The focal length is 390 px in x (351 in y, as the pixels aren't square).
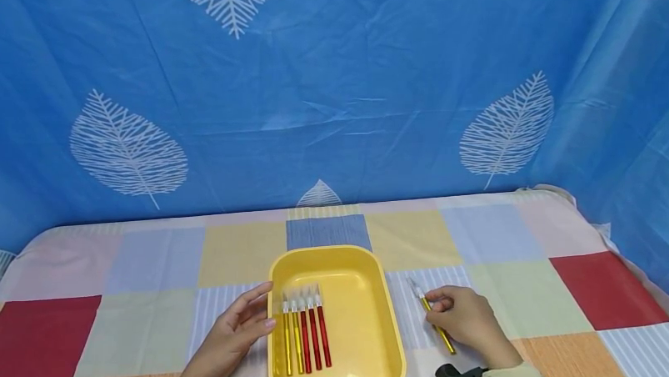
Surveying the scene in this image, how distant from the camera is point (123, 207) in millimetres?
699

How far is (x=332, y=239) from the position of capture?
2.260 ft

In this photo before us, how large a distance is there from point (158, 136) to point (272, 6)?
269mm

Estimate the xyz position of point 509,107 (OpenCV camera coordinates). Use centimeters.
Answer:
(27.7, -14.1, 63.5)

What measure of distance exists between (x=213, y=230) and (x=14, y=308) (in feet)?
1.030

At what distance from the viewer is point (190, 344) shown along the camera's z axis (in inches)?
20.79

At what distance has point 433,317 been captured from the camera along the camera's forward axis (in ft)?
1.750

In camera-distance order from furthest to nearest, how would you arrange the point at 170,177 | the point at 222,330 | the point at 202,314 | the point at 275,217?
the point at 275,217 → the point at 170,177 → the point at 202,314 → the point at 222,330

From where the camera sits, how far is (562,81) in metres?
0.625

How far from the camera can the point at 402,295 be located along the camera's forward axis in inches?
23.37

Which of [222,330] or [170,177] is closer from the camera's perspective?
[222,330]

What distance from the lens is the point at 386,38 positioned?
1.759 ft

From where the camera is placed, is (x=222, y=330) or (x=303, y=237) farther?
(x=303, y=237)

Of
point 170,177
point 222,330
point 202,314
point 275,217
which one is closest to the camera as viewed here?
point 222,330

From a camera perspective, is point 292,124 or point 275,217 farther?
point 275,217

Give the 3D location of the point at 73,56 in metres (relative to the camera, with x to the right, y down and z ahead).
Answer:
(-0.319, -0.179, 0.483)

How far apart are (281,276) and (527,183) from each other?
1.749 feet

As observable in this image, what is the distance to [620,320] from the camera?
0.564 m

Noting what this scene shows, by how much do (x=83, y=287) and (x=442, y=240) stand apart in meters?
0.591

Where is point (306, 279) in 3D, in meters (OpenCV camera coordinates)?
(-0.043, 0.156, 0.591)

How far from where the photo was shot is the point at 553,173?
779 mm

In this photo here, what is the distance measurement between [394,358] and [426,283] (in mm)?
149

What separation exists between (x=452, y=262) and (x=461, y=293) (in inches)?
4.99
